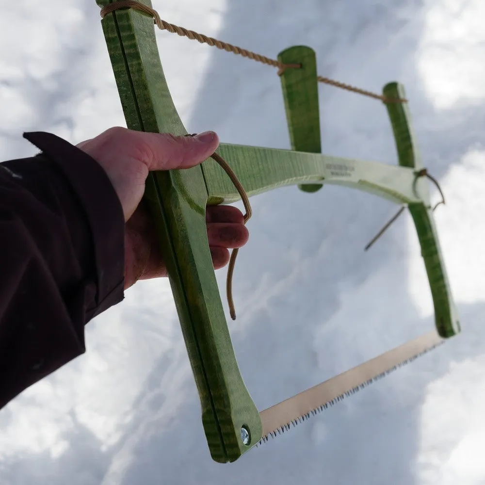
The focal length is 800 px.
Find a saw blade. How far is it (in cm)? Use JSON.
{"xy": [342, 385], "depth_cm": 89.8}
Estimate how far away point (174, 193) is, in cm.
65.9
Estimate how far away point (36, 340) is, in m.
0.53
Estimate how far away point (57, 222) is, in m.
0.54
